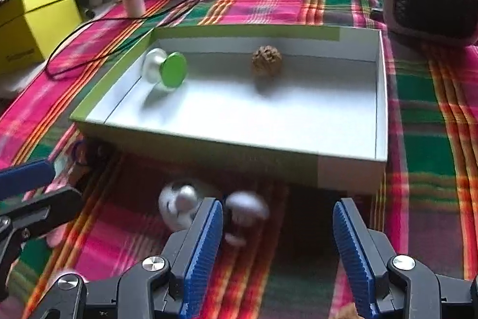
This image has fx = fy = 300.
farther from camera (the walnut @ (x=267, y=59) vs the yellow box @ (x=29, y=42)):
yellow box
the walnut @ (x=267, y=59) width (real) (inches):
1.0
